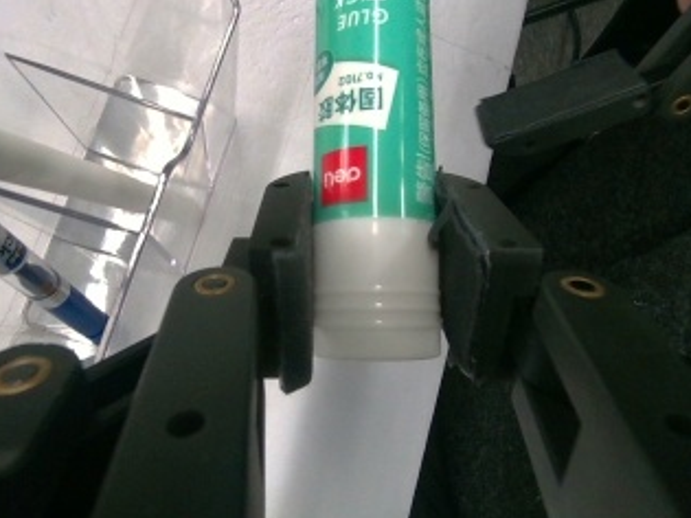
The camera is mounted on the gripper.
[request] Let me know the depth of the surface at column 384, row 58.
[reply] 10.1 centimetres
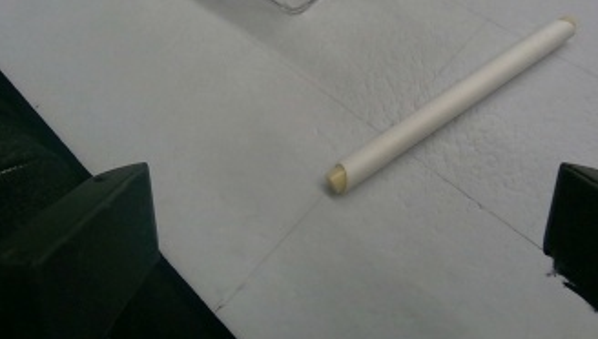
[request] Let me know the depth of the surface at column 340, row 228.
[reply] 17.5 centimetres
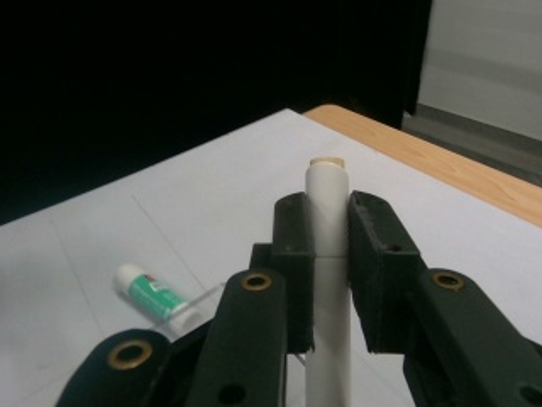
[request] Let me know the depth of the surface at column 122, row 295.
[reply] 36.0 centimetres
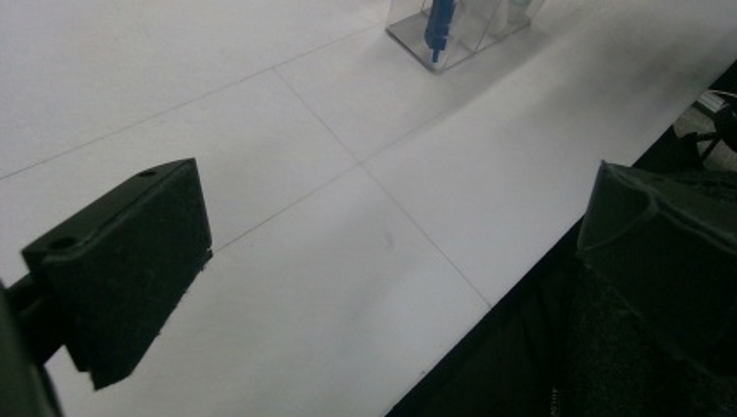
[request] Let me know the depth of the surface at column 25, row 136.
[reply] 19.7 centimetres
